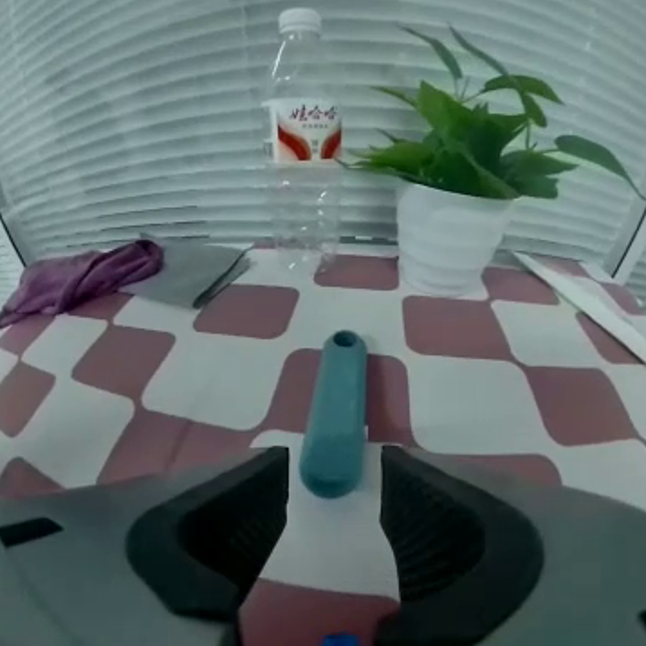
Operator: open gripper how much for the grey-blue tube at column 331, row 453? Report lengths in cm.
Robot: To grasp the grey-blue tube at column 331, row 453, the gripper must open about 3 cm.
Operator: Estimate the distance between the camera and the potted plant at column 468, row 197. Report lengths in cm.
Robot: The distance between the camera and the potted plant at column 468, row 197 comes out to 17 cm.
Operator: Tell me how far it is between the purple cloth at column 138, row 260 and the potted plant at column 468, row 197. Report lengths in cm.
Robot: The 3D distance between the purple cloth at column 138, row 260 and the potted plant at column 468, row 197 comes to 33 cm.
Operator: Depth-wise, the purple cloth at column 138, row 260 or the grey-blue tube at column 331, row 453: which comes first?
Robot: From the camera's viewpoint, the closer of the purple cloth at column 138, row 260 and the grey-blue tube at column 331, row 453 is the grey-blue tube.
